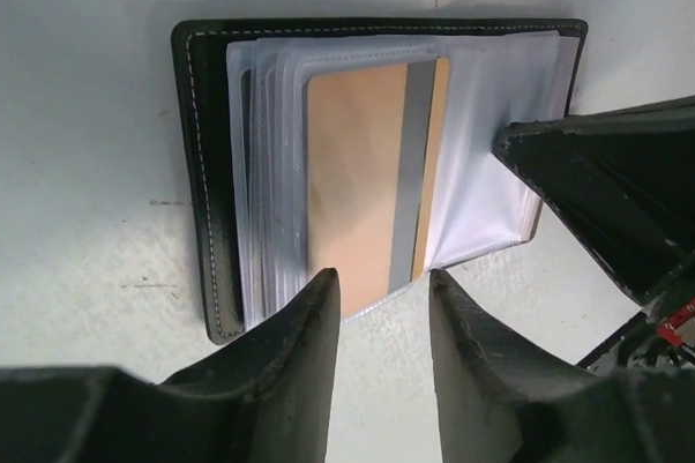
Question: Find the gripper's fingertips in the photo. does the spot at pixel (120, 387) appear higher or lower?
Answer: lower

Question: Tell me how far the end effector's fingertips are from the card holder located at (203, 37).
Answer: 0.082 m

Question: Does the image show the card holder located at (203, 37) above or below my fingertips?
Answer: above

